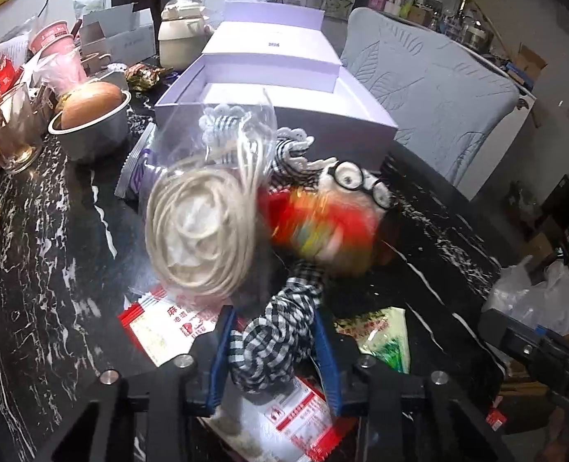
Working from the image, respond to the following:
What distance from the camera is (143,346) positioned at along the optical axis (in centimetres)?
11.1

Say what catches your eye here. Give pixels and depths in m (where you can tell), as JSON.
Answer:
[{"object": "green packet", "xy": [384, 340], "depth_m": 0.124}, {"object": "coiled cream cord", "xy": [199, 233]}, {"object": "bread roll", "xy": [92, 102], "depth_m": 0.163}, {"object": "open lilac box", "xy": [273, 93]}, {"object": "plush doll", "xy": [327, 224], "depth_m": 0.123}, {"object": "glass mug", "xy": [14, 134]}]

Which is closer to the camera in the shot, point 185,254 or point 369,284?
point 185,254

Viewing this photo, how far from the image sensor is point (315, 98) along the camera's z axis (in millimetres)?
349

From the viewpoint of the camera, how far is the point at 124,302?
0.427 feet

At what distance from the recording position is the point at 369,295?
0.526 feet

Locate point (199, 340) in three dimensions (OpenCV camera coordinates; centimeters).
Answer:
(-3.2, 4.2, 8.6)

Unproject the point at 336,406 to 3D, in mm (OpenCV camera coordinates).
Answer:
(17, 54, 63)

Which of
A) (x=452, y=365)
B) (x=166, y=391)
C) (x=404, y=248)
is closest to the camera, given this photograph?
(x=166, y=391)

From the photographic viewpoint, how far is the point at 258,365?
0.299 ft

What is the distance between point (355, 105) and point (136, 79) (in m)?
0.348

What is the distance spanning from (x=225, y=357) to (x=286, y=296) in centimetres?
4.1

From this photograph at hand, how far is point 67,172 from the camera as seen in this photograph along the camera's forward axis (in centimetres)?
19.3

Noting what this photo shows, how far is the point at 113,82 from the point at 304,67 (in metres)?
0.294

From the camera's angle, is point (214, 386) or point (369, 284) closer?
point (214, 386)

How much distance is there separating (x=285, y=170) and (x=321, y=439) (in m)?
0.155

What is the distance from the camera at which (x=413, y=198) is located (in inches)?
9.36

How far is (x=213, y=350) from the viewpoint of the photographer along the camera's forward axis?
3.19 inches
